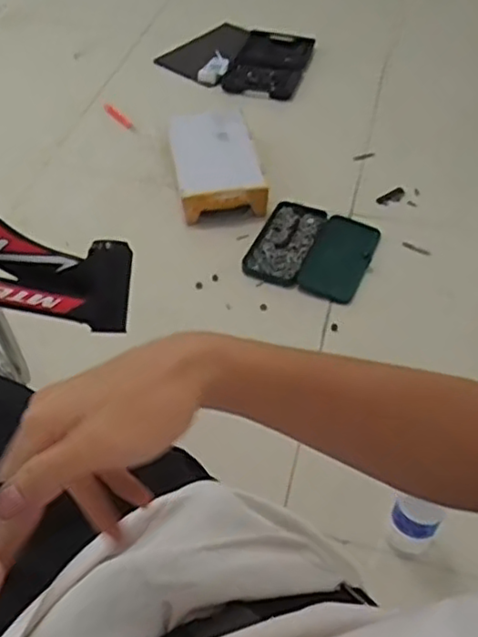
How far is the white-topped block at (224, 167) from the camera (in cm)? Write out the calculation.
Edges: (208, 112), (227, 210)
Real size ≈ 23.6 cm
Size in pixels = √((227 − 208)² + (210 − 112)²) = 100 px
Focal length ≈ 670 px
Depth = focal length × real size ÷ size in pixels = 670 × 23.6 ÷ 100 = 158.1 cm
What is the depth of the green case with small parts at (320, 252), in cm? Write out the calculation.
Edges: (258, 234), (368, 267)
Real size ≈ 25.0 cm
Size in pixels = √((368 − 258)² + (267 − 234)²) = 115 px
Depth = focal length × real size ÷ size in pixels = 670 × 25.0 ÷ 115 = 145.7 cm
